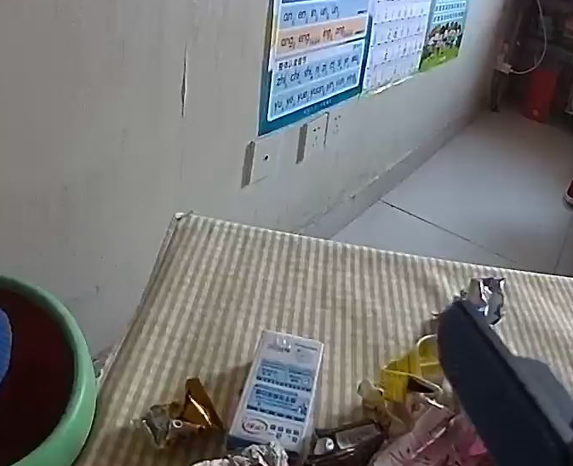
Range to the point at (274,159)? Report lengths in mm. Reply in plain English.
The distance from the camera to the point at (274,159) is 1021mm.
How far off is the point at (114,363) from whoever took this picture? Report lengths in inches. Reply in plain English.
The camera is separated from the point at (114,363) by 16.3in.
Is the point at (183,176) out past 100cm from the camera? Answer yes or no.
no
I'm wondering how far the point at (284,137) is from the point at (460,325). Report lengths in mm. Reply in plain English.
Taking depth into account, the point at (460,325) and the point at (284,137) are 947mm apart.
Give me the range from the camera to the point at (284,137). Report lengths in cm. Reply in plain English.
The estimated depth of the point at (284,137) from the camera is 103.0cm.
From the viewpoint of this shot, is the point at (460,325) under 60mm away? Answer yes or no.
no
